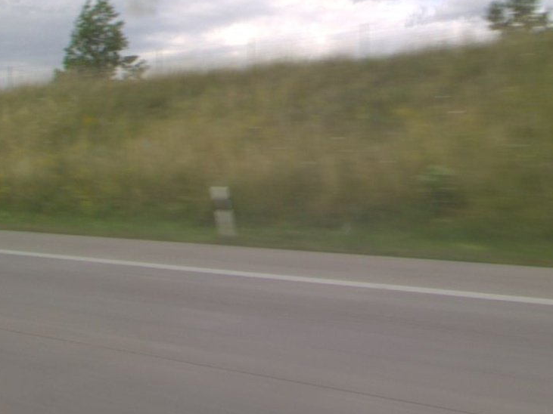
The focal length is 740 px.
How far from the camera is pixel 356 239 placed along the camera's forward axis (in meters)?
13.6

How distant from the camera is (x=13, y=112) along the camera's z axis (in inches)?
1356

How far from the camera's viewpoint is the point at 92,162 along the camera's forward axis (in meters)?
24.5

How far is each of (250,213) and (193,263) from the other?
666cm

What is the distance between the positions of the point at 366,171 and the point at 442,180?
218 centimetres

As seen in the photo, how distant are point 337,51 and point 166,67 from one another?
8679mm

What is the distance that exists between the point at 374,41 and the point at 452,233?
15400 mm

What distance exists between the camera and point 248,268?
36.3ft

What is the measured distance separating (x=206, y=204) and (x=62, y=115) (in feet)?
47.0

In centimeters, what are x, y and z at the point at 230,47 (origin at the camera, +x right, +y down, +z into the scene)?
(-189, -641, 3071)

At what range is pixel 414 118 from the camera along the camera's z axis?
19.7 m

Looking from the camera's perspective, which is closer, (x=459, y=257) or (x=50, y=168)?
(x=459, y=257)

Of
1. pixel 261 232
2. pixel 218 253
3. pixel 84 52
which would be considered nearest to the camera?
pixel 218 253

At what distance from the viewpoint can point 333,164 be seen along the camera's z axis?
717 inches

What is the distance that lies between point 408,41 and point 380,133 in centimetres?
657

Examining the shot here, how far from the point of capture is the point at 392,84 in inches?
917

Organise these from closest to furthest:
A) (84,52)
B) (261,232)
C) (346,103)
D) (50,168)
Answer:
(261,232)
(346,103)
(50,168)
(84,52)

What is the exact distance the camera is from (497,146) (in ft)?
55.9

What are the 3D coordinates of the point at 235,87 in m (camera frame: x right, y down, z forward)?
(-1.54, -4.46, 28.59)

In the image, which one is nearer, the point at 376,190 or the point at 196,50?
the point at 376,190

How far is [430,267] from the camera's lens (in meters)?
11.0

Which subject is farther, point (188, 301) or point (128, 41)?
point (128, 41)

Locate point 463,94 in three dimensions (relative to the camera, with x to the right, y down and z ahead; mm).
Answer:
(5347, -3077, 20743)
